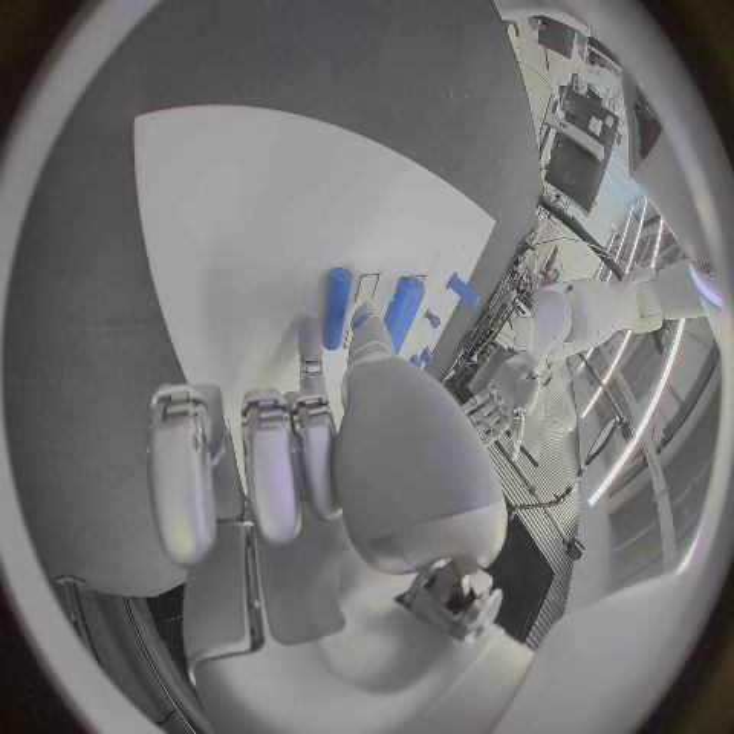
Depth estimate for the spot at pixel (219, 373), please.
Close to 11.7 cm.
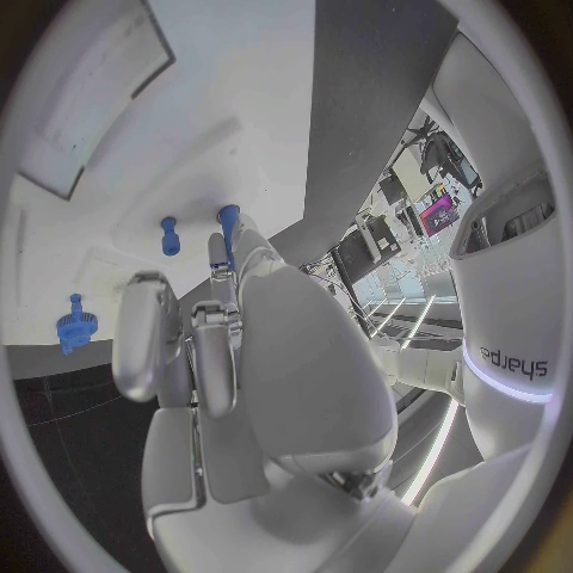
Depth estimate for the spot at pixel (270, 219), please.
Close to 19.5 cm.
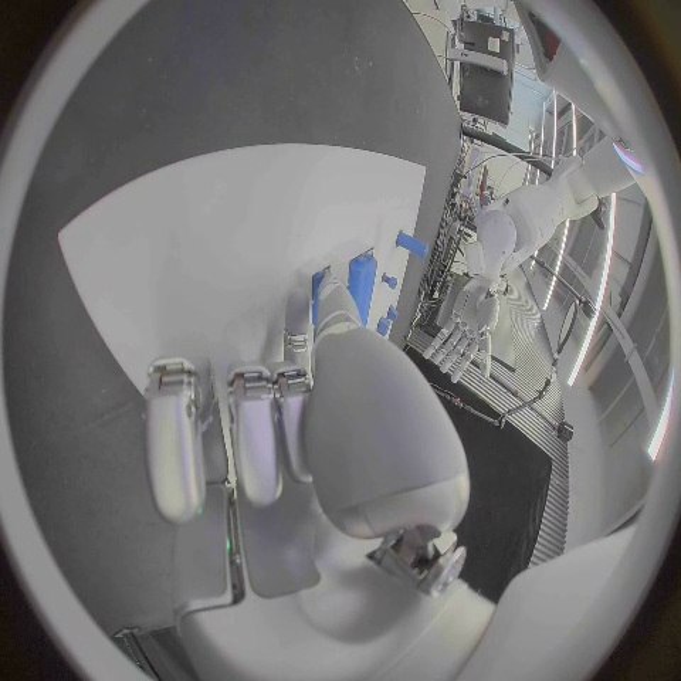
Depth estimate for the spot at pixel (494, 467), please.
Close to 82.9 cm.
